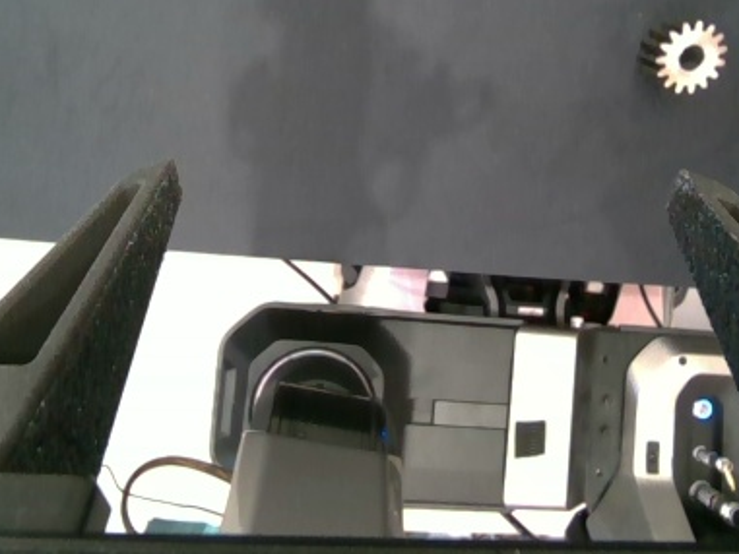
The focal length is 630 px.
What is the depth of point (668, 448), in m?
0.521
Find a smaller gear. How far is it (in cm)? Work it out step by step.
Pixel: (679, 49)
Endpoints: (645, 67), (723, 51)
Size in pixels = √((723 - 645)² + (67 - 51)²) = 80 px
True size ≈ 4.4 cm
Distance from the camera = focal length × true size / size in pixels = 630 × 4.4 / 80 = 34.6 cm
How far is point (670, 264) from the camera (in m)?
0.444
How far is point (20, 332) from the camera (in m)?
0.084
